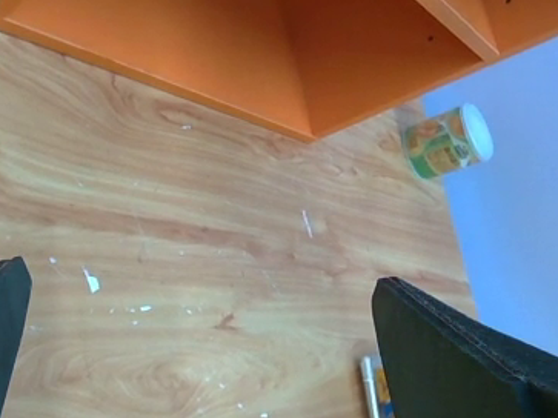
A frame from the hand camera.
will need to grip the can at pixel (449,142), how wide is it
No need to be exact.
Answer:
3 inches
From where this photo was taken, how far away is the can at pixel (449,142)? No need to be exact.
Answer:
29 inches
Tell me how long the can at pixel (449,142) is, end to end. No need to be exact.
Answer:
4 inches
